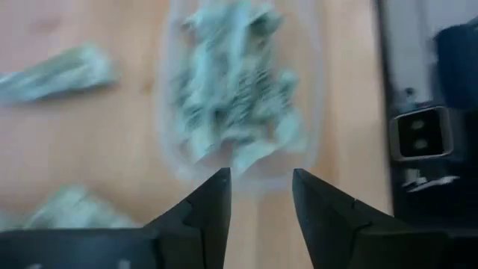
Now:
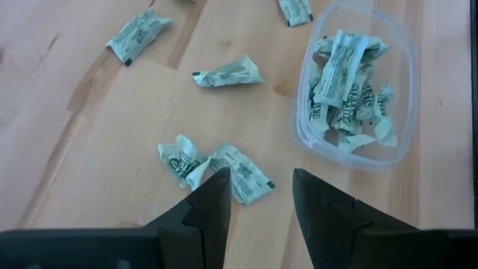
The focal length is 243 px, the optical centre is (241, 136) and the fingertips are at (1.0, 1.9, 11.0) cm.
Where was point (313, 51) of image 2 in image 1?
[176, 31]
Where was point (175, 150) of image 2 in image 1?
out of view
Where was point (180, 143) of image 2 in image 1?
out of view
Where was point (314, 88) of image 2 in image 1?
[184, 87]
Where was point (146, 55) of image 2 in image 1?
out of view
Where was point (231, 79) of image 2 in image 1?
[57, 84]
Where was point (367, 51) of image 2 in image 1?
[255, 24]
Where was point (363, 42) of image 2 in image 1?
[241, 15]
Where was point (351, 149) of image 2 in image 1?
[247, 165]
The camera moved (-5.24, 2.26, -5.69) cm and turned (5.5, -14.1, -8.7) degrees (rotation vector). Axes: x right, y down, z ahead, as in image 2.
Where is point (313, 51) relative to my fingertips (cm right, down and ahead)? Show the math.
Same point in image 1: (176, 31)
Lens distortion: small
Without the rotation = (176, 31) rotated by (-5.5, 14.1, 8.7) degrees = (252, 56)
Shift in x = 252 − 313 = -61 px
Pixels from centre = 252 − 241 = 11 px
Depth = (focal length × move right − pixels from centre × move ahead) / shift = (243 × (-5.24) − 11 × (-5.69)) / (-61) = (-1273.32 − (-62.59)) / (-61) = -1210.73 / (-61) = 19.8 cm
Right of the camera = (x − centre x) × depth / focal length = (313 − 241) × 19.8 / 243 = 5.9 cm
Down from the camera = (y − centre y) × depth / focal length = (51 − 136) × 19.8 / 243 = -6.9 cm
From the fingertips = (right, down, depth) − fingertips = (5.9, -6.9, 19.8) − (1.0, 1.9, 11.0) = (4.9, -8.8, 8.8) cm
If I closed now, would that point be between the fingertips? no
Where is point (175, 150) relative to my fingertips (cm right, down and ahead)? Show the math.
Same point in image 1: out of view, so can't triangulate
Estimated depth ≈ 18.7 cm
Right of the camera = (x − centre x) × depth / focal length = (175 − 241) × 18.7 / 243 = -5.1 cm
Down from the camera = (y − centre y) × depth / focal length = (150 − 136) × 18.7 / 243 = 1.1 cm
From the fingertips = (right, down, depth) − fingertips = (-5.1, 1.1, 18.7) − (1.0, 1.9, 11.0) = (-6.1, -0.8, 7.7) cm
If I closed now, would that point be between the fingertips? no
